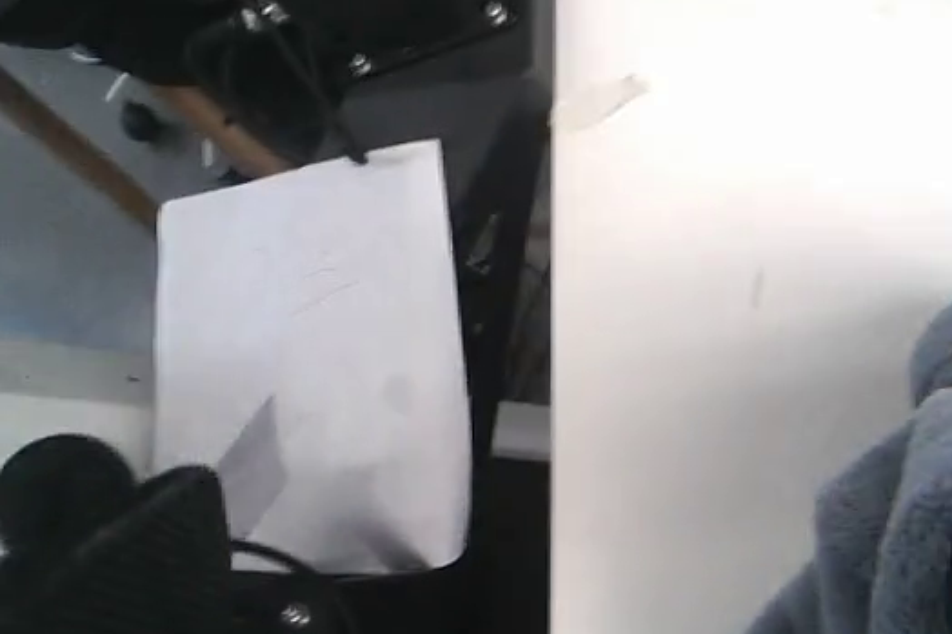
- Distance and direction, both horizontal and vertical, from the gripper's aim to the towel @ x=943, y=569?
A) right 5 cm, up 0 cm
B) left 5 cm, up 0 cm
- A
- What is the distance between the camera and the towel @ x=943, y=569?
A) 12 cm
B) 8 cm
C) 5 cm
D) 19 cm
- A
